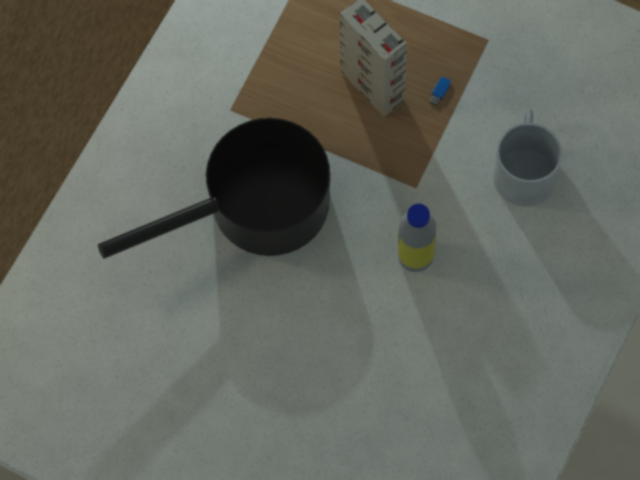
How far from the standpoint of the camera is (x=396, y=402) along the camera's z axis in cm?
268.1

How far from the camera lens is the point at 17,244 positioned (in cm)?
334.0

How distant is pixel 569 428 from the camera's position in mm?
2663

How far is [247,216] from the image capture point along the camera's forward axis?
2.781 metres

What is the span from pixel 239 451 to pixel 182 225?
31.3cm

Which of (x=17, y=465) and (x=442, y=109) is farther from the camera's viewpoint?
(x=442, y=109)

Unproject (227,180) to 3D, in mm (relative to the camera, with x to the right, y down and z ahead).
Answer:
(-130, -84, 2802)

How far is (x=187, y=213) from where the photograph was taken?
267.9 cm

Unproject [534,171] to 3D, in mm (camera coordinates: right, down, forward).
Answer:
(302, -96, 2798)

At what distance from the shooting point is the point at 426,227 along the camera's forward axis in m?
2.636

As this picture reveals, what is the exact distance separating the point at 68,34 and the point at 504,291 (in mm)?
854

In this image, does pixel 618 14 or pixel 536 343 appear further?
pixel 618 14

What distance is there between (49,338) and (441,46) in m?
0.702

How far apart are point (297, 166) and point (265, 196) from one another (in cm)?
6.4

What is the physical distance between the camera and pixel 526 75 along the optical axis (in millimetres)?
2858

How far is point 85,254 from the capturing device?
2.769m

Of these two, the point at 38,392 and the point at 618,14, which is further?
the point at 618,14
